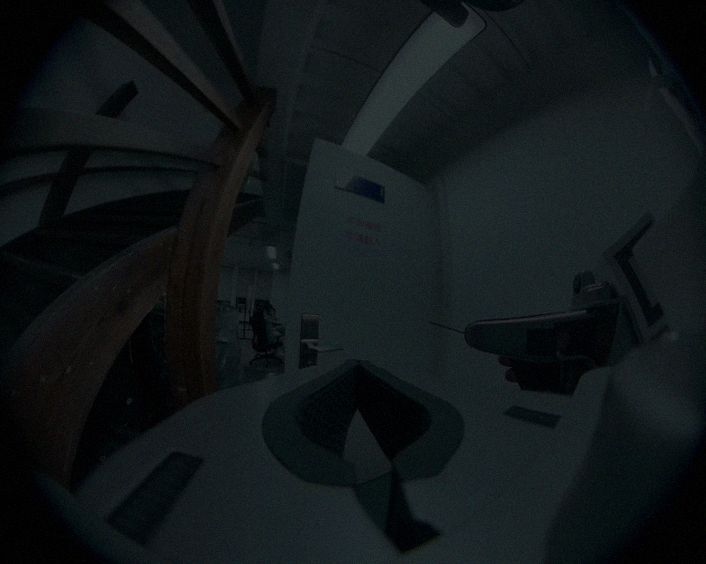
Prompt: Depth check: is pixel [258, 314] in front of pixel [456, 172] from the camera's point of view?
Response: no

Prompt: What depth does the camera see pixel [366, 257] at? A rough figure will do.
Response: 73cm

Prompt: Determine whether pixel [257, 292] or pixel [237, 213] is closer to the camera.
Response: pixel [237, 213]

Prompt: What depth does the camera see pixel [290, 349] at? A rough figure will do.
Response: 57cm

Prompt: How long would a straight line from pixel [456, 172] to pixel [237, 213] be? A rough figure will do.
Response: 152cm

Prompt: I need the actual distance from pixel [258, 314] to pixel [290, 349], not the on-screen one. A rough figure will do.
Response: 281cm

